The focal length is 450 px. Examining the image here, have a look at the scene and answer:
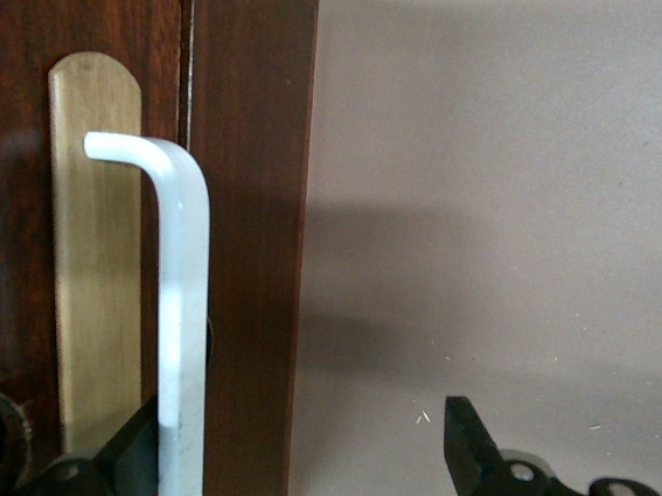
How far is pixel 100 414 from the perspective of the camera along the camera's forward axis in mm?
139

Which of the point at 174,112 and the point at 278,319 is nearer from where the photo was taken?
the point at 174,112

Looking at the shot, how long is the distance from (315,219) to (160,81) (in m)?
0.14

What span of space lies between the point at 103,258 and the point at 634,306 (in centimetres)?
23.0

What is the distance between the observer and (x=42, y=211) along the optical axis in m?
0.12

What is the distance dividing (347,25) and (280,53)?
0.05 m

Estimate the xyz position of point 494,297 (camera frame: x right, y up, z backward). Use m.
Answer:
(0.087, -0.026, -0.239)

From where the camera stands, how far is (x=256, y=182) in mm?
213

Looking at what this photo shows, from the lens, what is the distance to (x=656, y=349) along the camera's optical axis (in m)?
0.21

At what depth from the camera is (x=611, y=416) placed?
0.23 m

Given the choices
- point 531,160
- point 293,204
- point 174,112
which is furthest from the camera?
point 293,204

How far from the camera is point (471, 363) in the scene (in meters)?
0.25

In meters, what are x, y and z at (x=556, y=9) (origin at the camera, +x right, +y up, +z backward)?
(0.106, 0.112, -0.210)

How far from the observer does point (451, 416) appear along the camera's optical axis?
0.14 metres

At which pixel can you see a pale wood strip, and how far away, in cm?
(98, 257), 13.1 cm

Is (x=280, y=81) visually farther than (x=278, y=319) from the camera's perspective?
No

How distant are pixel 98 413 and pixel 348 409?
0.17m

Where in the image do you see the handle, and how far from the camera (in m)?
[182,314], 0.120 m

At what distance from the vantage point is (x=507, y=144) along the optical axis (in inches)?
8.89
